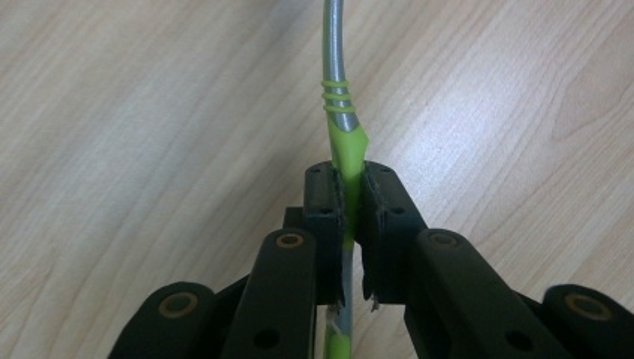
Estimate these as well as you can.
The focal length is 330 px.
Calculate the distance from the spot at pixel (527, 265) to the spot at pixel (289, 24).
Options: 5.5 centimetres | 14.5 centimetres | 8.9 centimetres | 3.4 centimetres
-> 14.5 centimetres
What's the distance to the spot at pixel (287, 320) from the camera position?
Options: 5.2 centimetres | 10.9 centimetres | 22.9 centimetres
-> 5.2 centimetres
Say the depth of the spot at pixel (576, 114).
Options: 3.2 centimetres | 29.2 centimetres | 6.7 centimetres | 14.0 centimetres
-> 14.0 centimetres
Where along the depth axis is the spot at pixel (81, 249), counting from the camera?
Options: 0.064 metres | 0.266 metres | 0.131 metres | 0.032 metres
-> 0.131 metres
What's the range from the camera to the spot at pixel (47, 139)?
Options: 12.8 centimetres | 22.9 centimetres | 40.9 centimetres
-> 12.8 centimetres
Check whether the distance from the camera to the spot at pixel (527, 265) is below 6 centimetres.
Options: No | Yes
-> No
